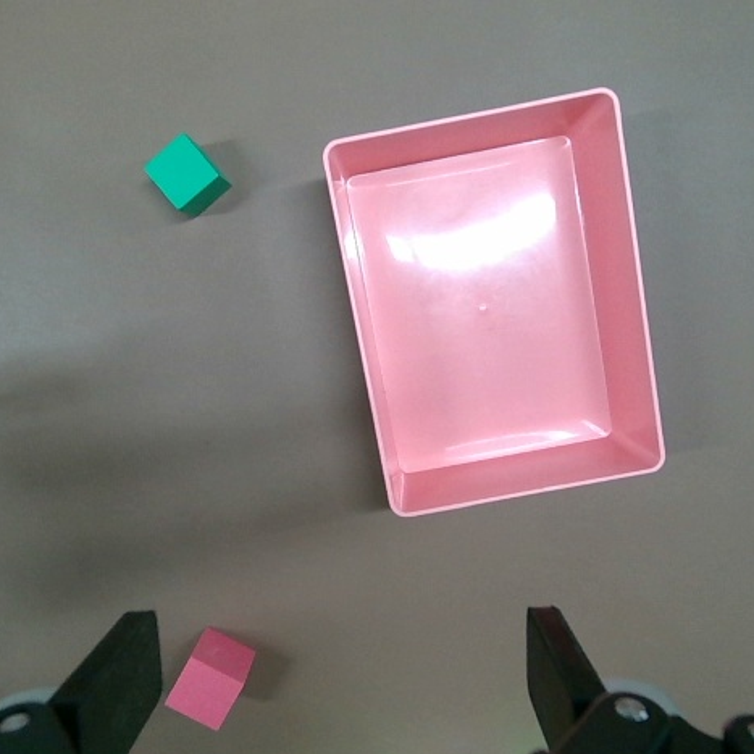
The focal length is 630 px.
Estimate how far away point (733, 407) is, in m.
0.625
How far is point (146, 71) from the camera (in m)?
0.585
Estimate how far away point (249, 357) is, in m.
0.624
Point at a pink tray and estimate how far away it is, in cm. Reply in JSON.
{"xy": [636, 323], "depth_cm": 52.7}
